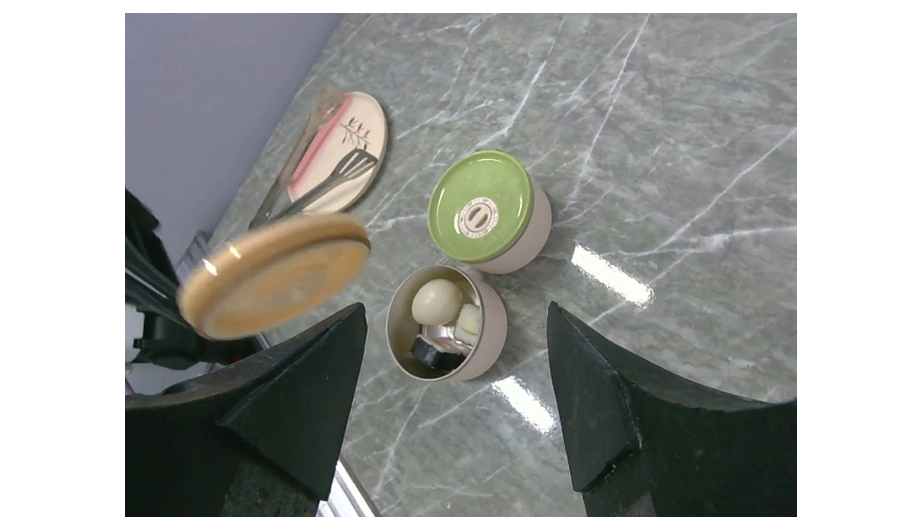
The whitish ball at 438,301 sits 436 mm from the camera.
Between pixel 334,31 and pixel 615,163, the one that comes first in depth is pixel 615,163.
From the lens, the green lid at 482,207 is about 406 mm away.
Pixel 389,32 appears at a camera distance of 668 mm.
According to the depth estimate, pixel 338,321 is 123 mm from the camera.
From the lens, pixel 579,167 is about 439 mm away.
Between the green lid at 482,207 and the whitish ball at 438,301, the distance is 109 mm.
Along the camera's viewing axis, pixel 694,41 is 409 mm out.
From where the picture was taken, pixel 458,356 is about 436 mm away.
